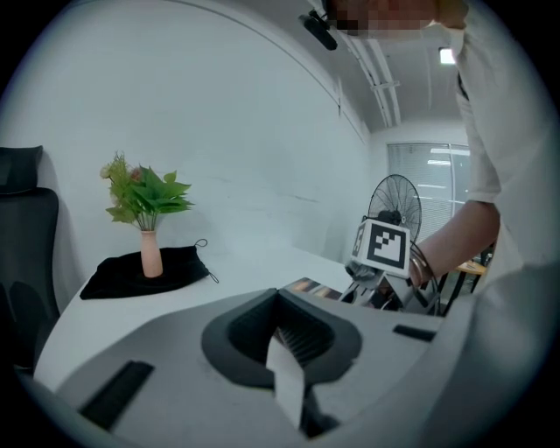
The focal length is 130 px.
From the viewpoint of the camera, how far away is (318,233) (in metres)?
1.025

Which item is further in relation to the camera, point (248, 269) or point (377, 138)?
point (377, 138)

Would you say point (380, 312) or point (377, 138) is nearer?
point (380, 312)

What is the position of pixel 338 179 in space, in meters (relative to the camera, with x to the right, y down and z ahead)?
(0.544, -0.417, 1.149)

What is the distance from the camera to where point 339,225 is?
130.6 cm

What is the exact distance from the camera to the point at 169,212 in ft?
0.856

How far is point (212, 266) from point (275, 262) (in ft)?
0.808

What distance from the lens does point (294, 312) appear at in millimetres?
79

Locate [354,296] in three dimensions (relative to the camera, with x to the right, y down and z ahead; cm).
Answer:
(10.7, 10.4, 16.2)

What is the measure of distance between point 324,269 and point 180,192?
1.814 feet

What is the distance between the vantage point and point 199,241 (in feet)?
1.550

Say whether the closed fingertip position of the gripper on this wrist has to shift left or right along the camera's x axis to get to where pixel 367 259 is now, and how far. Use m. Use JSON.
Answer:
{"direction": "right", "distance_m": 0.099}

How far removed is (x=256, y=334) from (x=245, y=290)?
27.0cm

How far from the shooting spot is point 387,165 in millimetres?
1849

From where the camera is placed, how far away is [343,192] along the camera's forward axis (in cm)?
126.1

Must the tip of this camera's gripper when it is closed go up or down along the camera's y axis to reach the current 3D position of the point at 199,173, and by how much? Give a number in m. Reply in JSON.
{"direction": "up", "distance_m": 0.243}

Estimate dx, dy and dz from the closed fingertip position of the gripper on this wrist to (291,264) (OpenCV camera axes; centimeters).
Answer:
(3.9, 11.5, 41.9)

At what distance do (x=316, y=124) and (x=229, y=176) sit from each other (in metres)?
0.797

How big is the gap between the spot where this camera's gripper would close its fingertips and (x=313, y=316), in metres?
0.047

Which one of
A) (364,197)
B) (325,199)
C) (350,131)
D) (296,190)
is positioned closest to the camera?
(296,190)

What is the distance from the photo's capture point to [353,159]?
1.364 metres

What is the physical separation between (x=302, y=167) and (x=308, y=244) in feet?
1.785

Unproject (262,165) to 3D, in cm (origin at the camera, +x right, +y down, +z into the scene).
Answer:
(-8.8, -28.3, 60.5)

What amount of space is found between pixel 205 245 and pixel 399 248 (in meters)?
0.582

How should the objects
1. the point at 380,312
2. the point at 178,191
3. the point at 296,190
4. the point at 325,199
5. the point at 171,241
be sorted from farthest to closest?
the point at 325,199 → the point at 296,190 → the point at 171,241 → the point at 178,191 → the point at 380,312

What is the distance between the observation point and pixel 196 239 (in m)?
0.464

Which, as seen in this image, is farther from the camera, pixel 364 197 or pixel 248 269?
pixel 364 197
